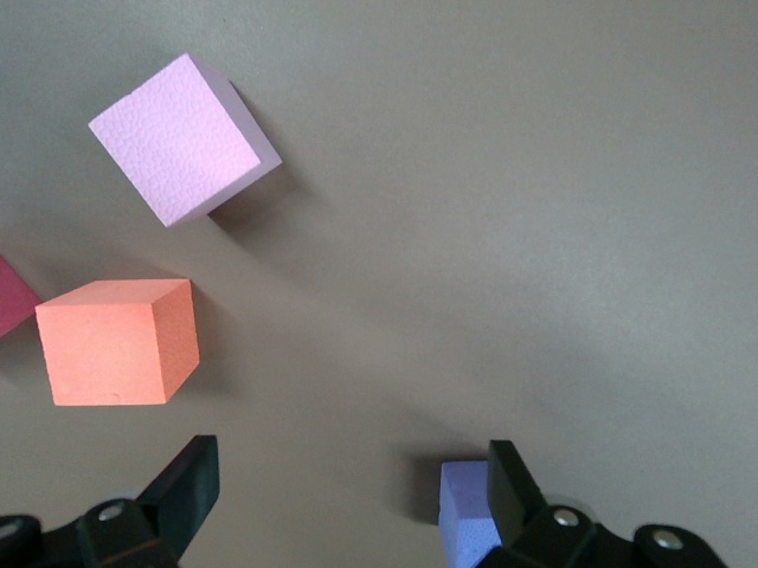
- Should the purple block at (182, 136) go down or up in the frame in order to reach the orange block at (120, 337)?
- Down.
- Judging by the photo, is the orange block at (120, 337) left of the gripper fingertips or right of them?
- Left.
- If the purple block at (182, 136) were slid to the red block at (19, 301), which way would it move in the image, down or up?
- Down.
- To reach the red block at (19, 301), does the purple block at (182, 136) need to go left or right, judging by the image?
- Left.
